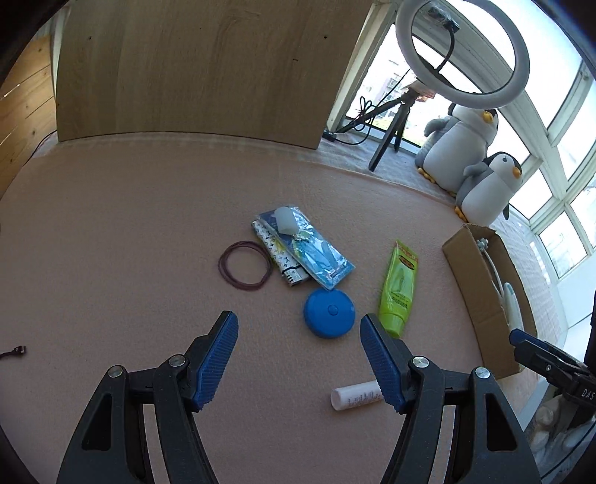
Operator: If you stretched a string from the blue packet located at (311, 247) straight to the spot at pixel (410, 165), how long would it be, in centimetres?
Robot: 43.8 centimetres
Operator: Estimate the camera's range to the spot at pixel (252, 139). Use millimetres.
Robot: 350 millimetres
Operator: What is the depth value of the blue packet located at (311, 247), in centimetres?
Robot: 24.1 centimetres
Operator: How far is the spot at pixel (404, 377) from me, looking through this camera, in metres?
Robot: 0.069 metres
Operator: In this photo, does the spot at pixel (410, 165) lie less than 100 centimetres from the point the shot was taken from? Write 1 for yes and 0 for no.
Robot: 1
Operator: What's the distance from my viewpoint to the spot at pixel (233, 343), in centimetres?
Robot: 10.9 centimetres
